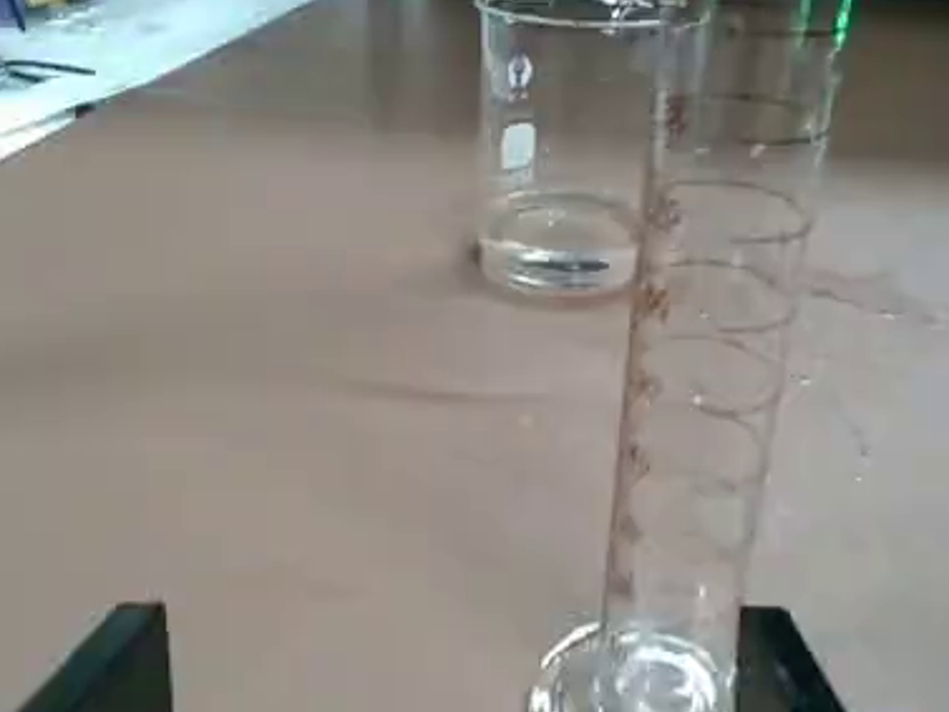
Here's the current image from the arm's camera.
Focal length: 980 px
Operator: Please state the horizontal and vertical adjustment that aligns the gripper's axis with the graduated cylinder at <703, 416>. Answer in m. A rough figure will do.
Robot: The gripper should go 0.04 meters right and 0.03 meters up.
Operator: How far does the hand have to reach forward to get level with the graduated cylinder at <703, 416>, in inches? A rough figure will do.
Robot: Around 1 inch.
